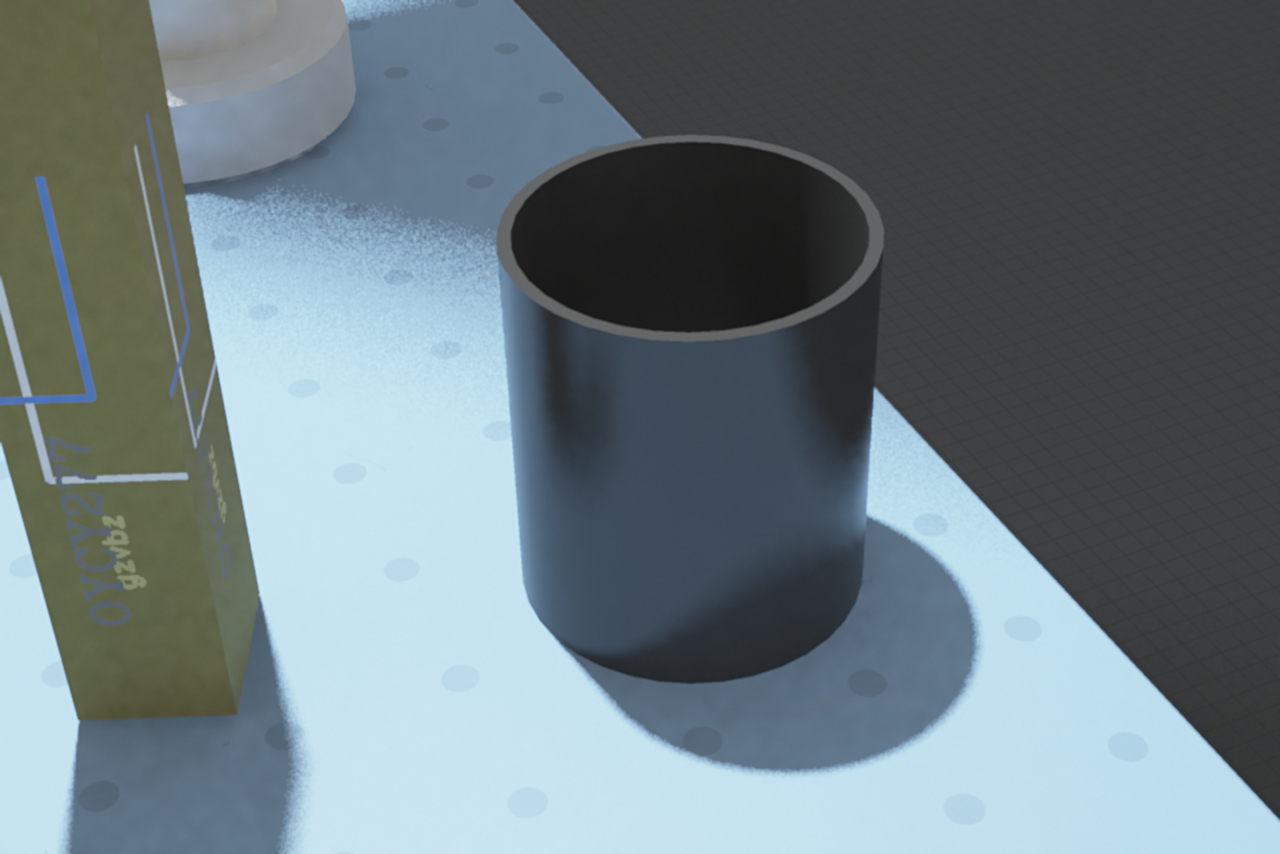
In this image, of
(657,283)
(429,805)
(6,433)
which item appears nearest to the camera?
(6,433)

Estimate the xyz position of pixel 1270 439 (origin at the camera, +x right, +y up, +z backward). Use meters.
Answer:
(0.576, -0.011, -1.805)

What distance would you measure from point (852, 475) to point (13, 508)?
216 mm

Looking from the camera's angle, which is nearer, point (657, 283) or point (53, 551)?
point (53, 551)

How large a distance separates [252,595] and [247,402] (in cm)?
8.7

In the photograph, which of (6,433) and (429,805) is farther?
(429,805)

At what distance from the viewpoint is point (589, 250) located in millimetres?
461

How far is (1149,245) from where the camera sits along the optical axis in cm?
206.9

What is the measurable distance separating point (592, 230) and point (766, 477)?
0.265 ft

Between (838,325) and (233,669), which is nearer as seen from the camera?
(838,325)

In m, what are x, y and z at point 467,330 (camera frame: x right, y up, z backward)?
(-0.049, 0.027, -0.559)

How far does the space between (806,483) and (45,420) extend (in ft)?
0.51

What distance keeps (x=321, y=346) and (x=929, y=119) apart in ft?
5.98

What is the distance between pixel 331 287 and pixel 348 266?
1.2 cm

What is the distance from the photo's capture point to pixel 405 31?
71.0 cm

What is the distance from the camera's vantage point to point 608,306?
47.3 centimetres

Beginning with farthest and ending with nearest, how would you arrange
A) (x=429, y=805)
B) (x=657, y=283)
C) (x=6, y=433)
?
1. (x=657, y=283)
2. (x=429, y=805)
3. (x=6, y=433)

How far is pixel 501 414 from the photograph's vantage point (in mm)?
528

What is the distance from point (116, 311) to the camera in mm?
374

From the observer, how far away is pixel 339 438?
0.52m

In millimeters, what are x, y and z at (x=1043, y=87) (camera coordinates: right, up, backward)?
(480, 404, -2350)

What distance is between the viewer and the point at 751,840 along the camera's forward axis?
410mm

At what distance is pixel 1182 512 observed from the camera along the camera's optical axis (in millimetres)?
1727
